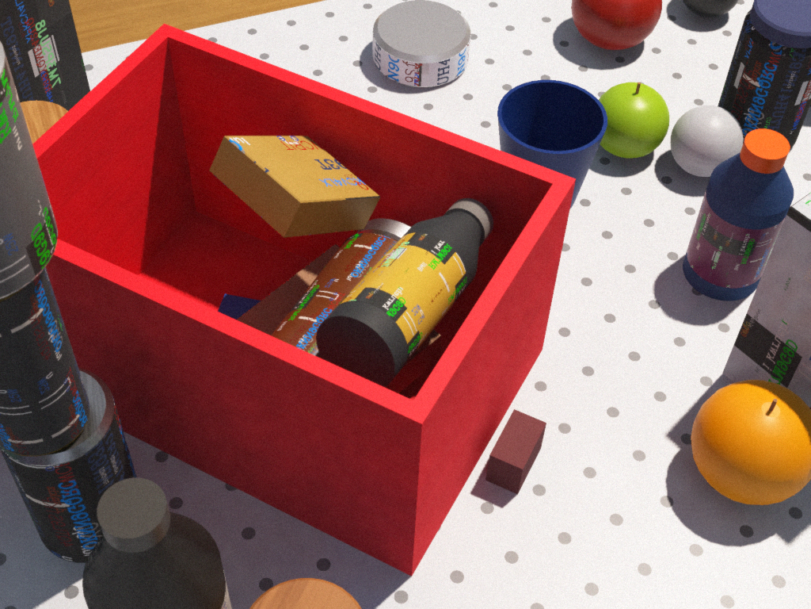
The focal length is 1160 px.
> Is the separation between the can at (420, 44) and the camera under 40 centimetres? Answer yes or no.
No.
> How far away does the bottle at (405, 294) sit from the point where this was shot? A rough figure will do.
64 centimetres.
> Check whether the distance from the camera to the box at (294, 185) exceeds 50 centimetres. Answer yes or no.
Yes.
